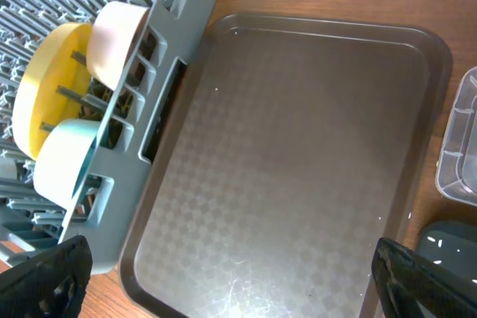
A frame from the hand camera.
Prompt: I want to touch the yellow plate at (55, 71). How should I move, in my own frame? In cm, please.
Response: Left 19.1 centimetres, up 2.8 centimetres, forward 24.9 centimetres

